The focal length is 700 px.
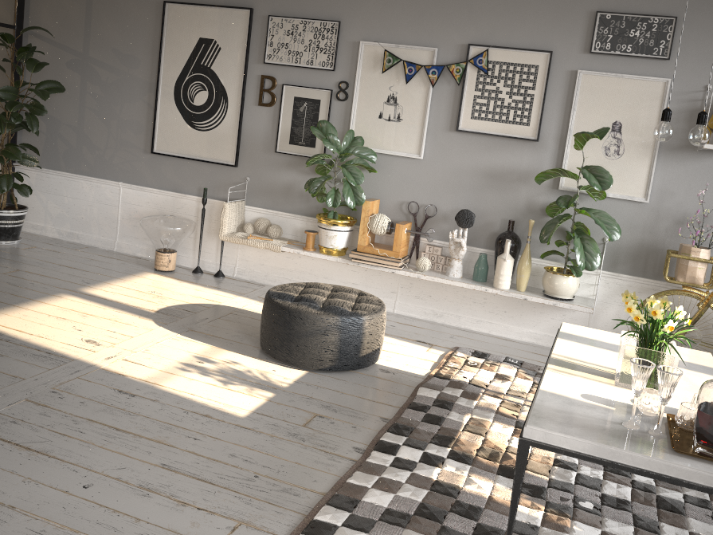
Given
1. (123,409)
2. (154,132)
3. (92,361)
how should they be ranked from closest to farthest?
(123,409)
(92,361)
(154,132)

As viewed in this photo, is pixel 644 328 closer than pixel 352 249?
Yes

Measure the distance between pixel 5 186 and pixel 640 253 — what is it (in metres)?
4.82

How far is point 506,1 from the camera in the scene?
466cm

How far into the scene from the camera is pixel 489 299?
199 inches

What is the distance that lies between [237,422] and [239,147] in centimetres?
287

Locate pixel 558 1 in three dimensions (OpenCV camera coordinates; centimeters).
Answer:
(134, -177, 455)

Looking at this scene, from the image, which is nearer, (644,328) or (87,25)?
(644,328)

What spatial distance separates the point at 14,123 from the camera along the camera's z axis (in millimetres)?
5561

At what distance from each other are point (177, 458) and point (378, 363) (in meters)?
1.57

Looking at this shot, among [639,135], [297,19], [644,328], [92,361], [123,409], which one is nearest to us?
[644,328]

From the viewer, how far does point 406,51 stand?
195 inches

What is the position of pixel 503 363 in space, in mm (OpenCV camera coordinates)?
(910, 587, 4388)

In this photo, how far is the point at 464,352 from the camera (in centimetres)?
451

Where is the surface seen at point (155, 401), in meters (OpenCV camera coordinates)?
(-0.93, 0.62, 3.34)

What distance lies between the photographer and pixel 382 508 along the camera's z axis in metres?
2.65

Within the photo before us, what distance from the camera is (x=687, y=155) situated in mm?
4428

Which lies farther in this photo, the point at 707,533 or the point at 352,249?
the point at 352,249

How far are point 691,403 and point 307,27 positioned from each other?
3863 mm

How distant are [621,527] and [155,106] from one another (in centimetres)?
463

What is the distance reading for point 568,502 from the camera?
2843mm

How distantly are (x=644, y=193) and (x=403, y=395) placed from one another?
214cm

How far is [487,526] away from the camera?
2613 millimetres
